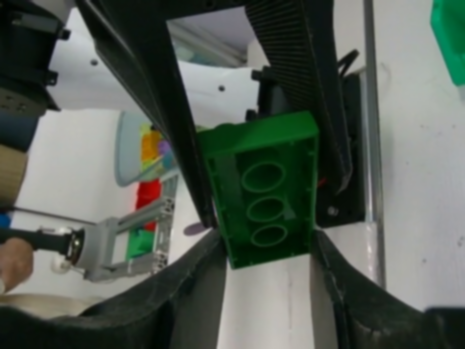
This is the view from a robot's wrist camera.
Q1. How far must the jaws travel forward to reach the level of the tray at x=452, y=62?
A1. That'd be 0.243 meters.

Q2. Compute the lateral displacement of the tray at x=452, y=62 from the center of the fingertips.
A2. Estimate: 0.161 meters right.

